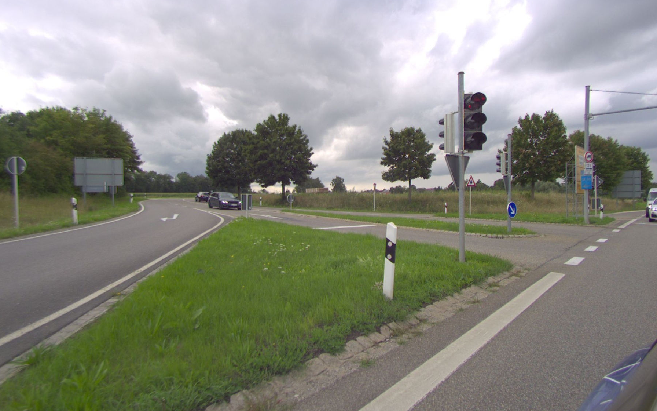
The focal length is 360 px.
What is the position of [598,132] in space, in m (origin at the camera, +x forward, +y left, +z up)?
(52.39, -38.53, 10.05)

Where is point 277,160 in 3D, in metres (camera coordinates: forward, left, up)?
(42.25, 5.99, 4.98)

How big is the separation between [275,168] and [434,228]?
29.1m

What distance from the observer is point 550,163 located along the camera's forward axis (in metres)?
41.3

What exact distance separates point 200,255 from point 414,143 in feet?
109

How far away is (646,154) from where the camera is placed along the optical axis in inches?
2574

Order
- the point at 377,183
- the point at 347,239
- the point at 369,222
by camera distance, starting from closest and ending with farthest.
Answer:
the point at 347,239, the point at 369,222, the point at 377,183

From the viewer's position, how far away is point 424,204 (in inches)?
1526

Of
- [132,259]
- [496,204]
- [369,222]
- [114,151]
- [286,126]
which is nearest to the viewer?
[132,259]

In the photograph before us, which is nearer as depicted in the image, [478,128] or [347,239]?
[478,128]

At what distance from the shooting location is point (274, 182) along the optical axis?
144 ft

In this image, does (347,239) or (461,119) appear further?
(347,239)

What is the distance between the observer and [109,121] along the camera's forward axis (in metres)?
48.3

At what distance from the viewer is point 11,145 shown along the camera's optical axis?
2439 cm

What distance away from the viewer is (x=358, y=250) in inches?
334

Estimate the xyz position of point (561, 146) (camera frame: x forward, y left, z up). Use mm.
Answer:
(41247, -26157, 6332)

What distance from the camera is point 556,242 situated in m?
11.8

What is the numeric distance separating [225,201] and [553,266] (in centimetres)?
2537

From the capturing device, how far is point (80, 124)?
36.3 m

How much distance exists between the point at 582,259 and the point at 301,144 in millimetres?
37408

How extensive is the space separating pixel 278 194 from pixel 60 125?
2449 cm

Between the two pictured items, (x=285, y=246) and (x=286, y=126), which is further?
(x=286, y=126)

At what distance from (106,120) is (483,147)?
52816 mm
